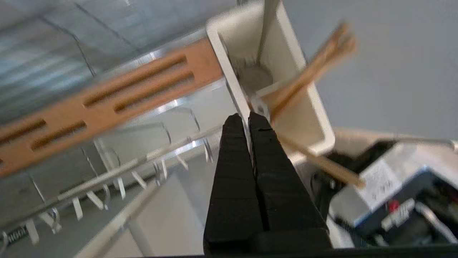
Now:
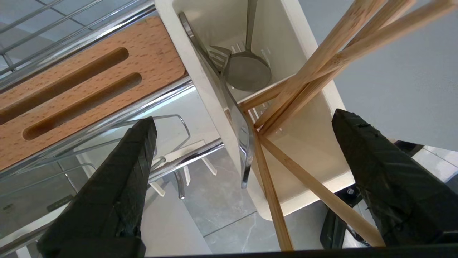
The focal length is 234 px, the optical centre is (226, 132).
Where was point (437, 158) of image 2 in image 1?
[402, 157]
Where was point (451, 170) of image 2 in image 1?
[413, 168]
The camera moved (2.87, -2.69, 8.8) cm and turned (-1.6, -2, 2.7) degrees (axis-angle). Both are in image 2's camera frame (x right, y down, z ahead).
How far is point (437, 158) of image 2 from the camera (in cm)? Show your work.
Same point in image 1: (402, 157)
Lens distortion: small
Corrected for the turn = (402, 157) rotated by (1.6, 2, -2.7) degrees = (416, 142)
Disparity in x = 416 - 437 = -21 px
Pixels from centre = 416 - 226 = 190 px
Depth = (focal length * move right - pixels from centre * move ahead) / disparity = (234 * 2.87 - 190 * 8.8) / (-21) = (671.58 - 1672) / (-21) = -1000.42 / (-21) = 47.6 cm
